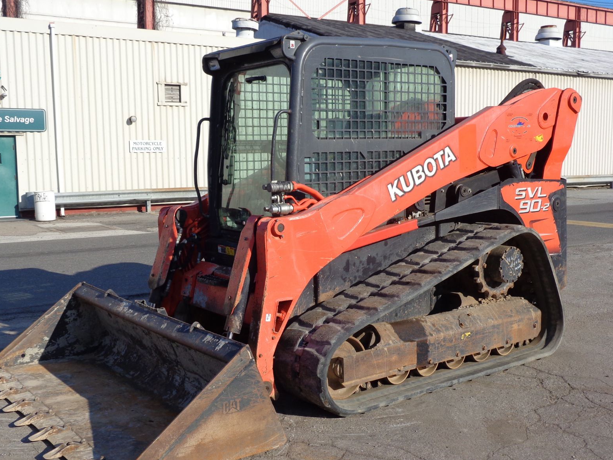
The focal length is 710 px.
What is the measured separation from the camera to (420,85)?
18.7ft

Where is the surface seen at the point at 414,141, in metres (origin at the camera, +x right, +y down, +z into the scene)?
(0.85, -0.70, 5.63)

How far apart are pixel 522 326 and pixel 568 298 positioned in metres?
2.91

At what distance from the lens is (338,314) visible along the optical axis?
471 centimetres

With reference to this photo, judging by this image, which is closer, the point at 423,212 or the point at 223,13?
the point at 423,212

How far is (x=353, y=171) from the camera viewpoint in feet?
17.4

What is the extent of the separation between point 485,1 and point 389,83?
125 ft

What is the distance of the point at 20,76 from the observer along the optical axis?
1739cm

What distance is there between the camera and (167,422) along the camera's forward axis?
14.6 feet

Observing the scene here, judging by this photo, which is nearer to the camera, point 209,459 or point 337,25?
point 209,459

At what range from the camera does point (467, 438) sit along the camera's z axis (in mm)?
4406

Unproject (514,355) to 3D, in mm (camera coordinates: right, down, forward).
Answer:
(1713, 1030, 5837)

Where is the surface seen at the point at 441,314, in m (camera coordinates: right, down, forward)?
(1.02, 0.64, 5.35)

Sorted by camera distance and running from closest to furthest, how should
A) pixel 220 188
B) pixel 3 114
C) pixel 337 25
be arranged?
pixel 220 188 < pixel 3 114 < pixel 337 25

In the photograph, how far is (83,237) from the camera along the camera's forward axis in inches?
554

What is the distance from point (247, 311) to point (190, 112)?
15925mm

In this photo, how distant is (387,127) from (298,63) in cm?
96

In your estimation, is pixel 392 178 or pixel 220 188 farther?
pixel 220 188

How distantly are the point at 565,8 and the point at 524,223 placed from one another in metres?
42.8

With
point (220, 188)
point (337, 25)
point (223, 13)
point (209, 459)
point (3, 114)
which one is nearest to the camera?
point (209, 459)

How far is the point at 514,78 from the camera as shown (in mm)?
26535

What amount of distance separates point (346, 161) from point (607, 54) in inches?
1388

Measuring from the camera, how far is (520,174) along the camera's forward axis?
6223 millimetres
